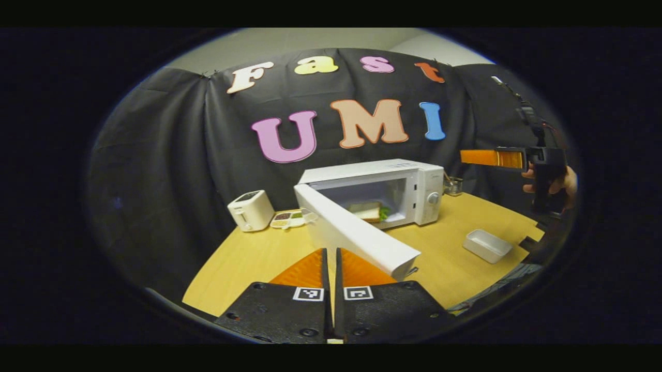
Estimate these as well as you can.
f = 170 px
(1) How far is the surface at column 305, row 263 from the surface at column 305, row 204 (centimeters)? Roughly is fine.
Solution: 21 centimeters
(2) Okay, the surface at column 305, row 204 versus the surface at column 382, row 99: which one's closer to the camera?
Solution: The surface at column 305, row 204
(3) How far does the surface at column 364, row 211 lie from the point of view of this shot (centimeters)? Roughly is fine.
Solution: 50 centimeters
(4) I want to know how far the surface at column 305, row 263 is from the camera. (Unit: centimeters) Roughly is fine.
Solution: 11 centimeters
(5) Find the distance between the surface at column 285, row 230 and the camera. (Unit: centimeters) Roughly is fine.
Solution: 62 centimeters
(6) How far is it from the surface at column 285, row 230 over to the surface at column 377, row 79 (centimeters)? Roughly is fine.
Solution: 91 centimeters
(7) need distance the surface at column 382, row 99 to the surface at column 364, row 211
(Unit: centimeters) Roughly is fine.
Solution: 61 centimeters
